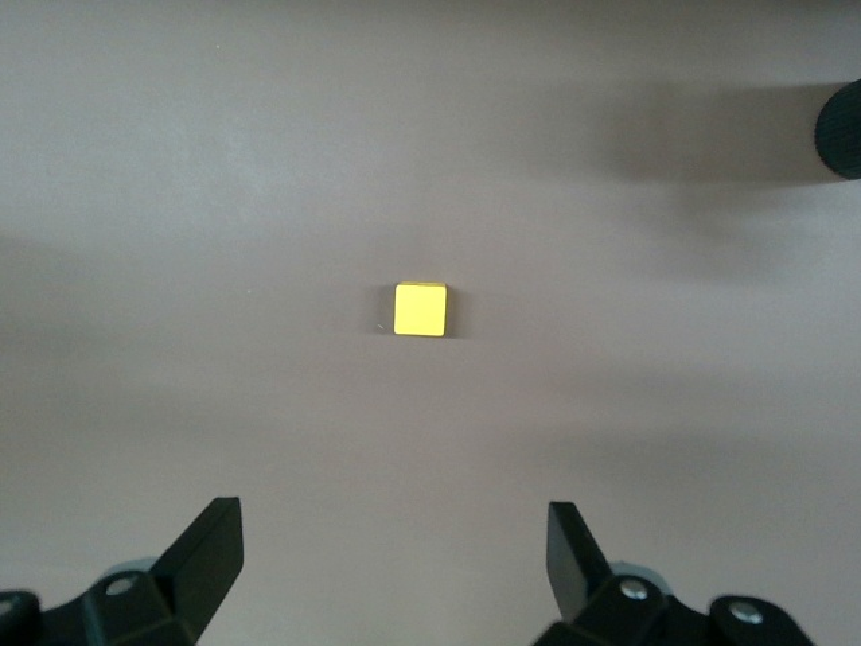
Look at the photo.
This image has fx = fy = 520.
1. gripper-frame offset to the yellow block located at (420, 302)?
right: 1 millimeter; up: 41 millimeters; forward: 358 millimeters
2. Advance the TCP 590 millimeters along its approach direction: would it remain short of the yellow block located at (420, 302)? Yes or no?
no
